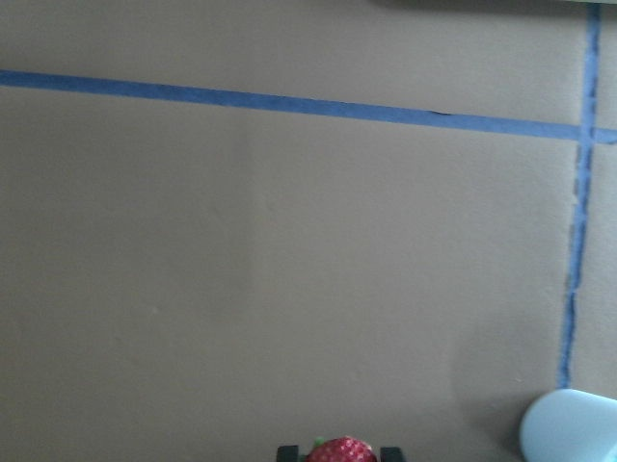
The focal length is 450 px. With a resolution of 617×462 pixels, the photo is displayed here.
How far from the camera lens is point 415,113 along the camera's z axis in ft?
0.938

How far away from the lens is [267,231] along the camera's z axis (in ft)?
0.914

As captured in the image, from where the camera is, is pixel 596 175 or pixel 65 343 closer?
pixel 65 343

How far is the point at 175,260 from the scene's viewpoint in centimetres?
27.5

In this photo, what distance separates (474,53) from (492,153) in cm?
6.6

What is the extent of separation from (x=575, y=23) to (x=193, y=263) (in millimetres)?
293

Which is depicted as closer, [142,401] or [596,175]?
[142,401]

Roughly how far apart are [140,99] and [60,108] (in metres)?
0.048

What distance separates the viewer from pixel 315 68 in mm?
283

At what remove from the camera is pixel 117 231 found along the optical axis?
273 millimetres

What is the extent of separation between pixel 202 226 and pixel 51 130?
10.9cm

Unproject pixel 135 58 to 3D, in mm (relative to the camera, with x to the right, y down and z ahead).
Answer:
(-107, -109, 277)

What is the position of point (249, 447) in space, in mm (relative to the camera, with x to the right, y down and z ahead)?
(-37, 131, 274)

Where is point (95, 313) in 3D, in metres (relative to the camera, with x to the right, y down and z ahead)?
(-0.129, 0.048, 0.271)

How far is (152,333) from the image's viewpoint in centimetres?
27.3

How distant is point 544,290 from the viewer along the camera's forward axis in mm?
288

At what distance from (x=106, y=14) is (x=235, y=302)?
196mm

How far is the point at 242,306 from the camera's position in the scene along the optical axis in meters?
0.277

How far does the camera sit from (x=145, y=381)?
27.2 cm

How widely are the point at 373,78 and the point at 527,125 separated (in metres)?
0.105
